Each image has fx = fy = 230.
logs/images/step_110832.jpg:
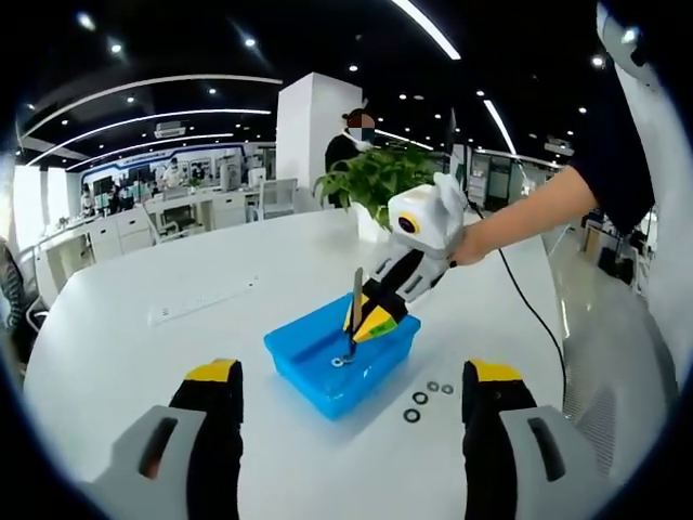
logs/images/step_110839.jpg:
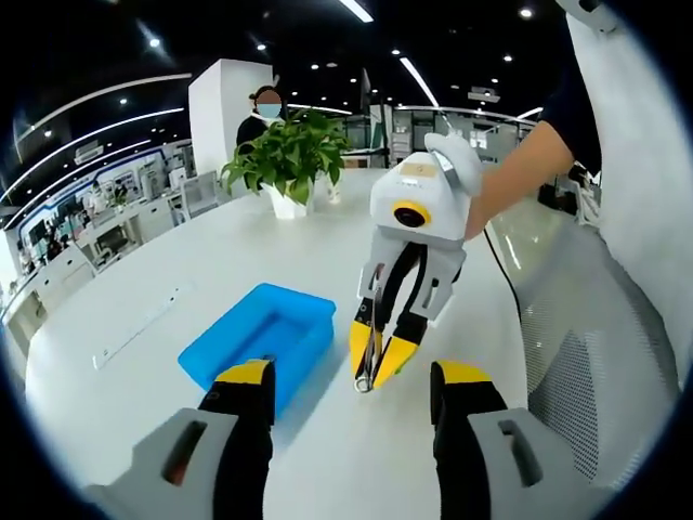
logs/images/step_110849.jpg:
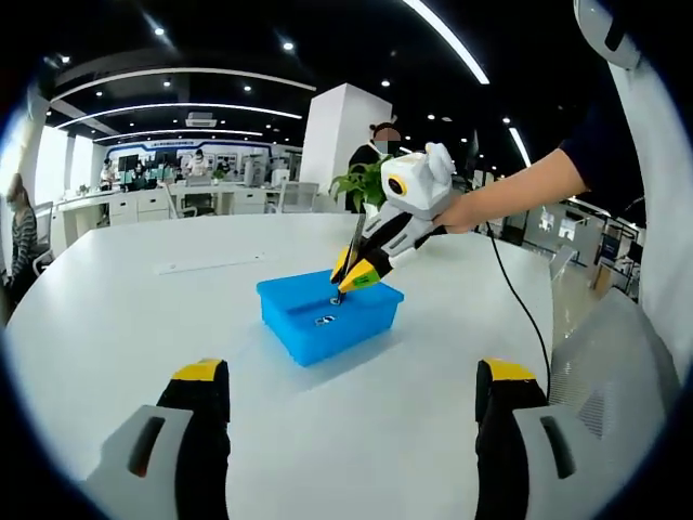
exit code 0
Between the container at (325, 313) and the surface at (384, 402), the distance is 166 millimeters.
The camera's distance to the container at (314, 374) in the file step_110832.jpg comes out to 255 millimeters.
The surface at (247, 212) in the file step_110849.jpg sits 2481 millimeters from the camera.
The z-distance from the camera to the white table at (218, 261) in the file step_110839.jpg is 482 millimeters.
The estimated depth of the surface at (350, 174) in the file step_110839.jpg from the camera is 1465 millimeters.
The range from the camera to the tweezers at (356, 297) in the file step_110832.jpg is 243 millimeters.
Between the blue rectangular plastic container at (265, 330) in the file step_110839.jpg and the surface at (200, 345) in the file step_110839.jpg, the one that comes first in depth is the surface at (200, 345) in the file step_110839.jpg.
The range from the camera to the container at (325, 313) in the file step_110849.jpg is 327 millimeters.
